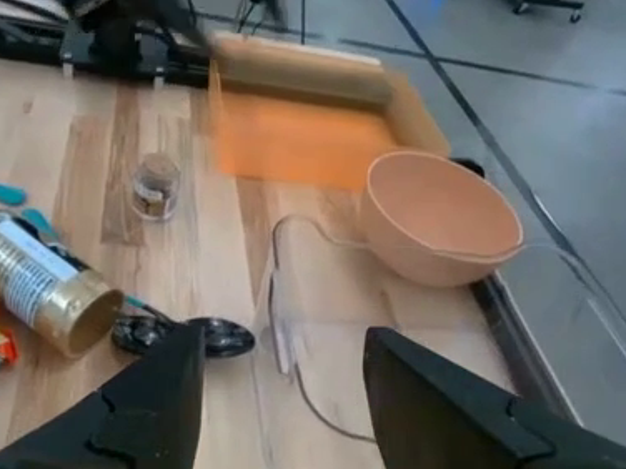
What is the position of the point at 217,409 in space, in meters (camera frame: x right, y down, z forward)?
(-0.068, 0.125, 0.375)

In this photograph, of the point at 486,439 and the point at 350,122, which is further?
the point at 350,122

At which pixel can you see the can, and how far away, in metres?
[44, 286], 0.338 metres

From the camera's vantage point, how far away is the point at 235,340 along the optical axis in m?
0.394

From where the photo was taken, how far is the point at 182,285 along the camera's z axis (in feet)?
1.457

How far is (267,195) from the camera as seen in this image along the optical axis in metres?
0.568

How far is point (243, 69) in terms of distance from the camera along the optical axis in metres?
0.688

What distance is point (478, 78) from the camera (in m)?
3.269

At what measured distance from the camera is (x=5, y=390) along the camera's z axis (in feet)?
1.085

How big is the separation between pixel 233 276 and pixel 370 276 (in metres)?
0.135

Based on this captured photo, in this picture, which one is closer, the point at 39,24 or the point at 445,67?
the point at 39,24

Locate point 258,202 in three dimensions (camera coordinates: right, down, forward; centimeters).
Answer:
(-5.7, -3.3, 55.4)

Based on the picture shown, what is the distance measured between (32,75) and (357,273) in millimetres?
432

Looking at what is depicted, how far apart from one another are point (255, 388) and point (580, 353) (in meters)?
0.295

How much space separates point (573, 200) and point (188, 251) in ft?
8.035

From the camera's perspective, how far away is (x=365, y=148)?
22.86 inches

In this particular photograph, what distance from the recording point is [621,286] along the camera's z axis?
7.237 feet

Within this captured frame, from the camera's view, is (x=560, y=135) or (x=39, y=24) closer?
(x=39, y=24)
